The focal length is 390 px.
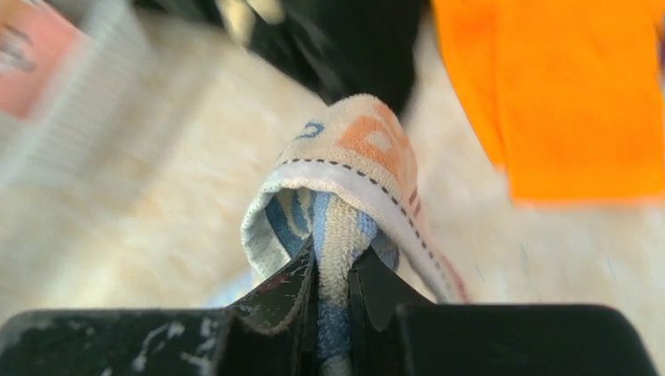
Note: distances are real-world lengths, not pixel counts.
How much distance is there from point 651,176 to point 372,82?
0.795ft

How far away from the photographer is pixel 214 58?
469mm

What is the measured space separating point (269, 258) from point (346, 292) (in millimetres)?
58

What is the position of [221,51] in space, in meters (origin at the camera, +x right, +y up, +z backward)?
(-0.132, 0.164, -0.469)

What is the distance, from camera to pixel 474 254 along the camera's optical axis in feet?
1.10

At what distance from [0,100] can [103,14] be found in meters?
0.19

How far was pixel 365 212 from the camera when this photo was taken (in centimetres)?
11.7

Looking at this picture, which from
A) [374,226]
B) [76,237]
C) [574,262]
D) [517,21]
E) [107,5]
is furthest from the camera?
[76,237]

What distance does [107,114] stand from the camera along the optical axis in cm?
45.9

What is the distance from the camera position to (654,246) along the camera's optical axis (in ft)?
0.99

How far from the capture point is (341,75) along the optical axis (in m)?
0.35

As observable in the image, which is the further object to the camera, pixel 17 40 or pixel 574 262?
pixel 17 40

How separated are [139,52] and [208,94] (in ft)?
0.32

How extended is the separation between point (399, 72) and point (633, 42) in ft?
0.64

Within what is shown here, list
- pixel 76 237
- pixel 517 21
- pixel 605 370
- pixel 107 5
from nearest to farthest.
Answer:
pixel 605 370 < pixel 517 21 < pixel 107 5 < pixel 76 237

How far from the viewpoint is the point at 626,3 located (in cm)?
31.7

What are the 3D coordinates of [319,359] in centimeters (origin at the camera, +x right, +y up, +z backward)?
(-0.3, -4.2, -9.6)

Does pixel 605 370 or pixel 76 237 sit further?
pixel 76 237

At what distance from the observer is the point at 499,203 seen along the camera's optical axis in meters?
0.34

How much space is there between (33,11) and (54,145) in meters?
0.19

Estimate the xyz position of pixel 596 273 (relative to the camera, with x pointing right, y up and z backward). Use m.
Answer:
(0.217, -0.070, -0.309)

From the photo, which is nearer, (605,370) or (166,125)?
(605,370)

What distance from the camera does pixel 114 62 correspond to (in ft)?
1.40
